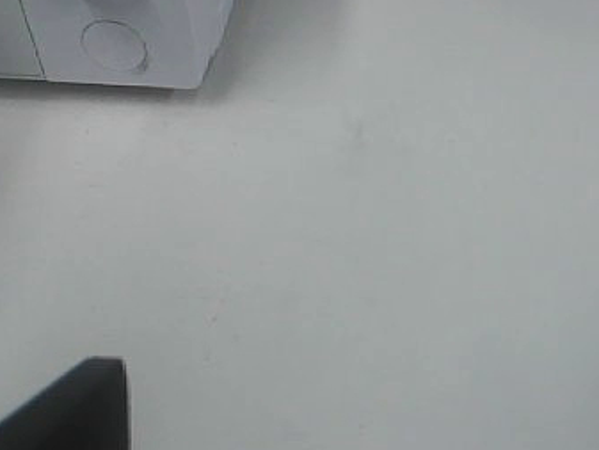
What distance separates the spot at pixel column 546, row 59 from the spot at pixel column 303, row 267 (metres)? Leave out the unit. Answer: 0.228
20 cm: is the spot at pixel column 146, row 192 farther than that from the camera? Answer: yes
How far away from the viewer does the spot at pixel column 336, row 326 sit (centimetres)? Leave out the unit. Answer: 43.1
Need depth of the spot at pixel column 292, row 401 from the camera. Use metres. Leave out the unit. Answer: 0.406
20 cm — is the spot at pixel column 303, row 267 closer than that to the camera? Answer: no
